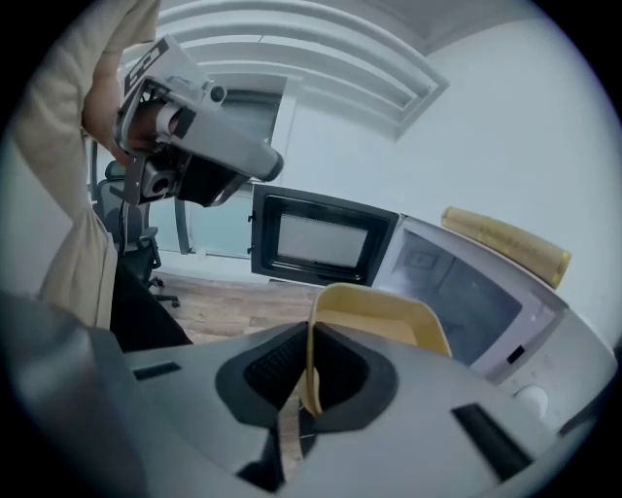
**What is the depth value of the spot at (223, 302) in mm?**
1039 millimetres or so.

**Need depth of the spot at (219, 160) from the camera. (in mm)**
Maybe 80 millimetres.

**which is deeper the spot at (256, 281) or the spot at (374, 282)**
The more distant is the spot at (256, 281).

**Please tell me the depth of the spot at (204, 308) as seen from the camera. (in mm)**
930 millimetres.

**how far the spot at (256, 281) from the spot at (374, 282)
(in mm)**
About 1198 millimetres apart.

